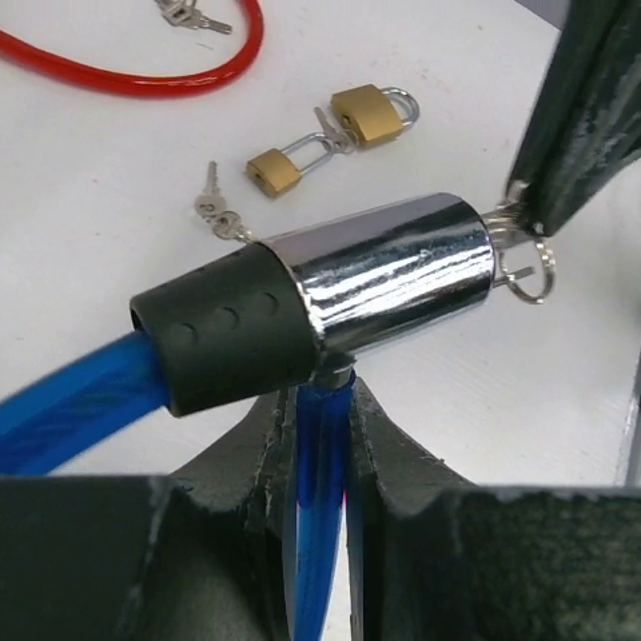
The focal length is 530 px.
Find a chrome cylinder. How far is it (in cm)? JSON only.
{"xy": [381, 273], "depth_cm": 8.3}
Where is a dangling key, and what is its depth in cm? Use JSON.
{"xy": [196, 20], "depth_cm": 40.1}
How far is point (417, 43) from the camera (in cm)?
47.0
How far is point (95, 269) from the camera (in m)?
0.308
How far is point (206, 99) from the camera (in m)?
0.378
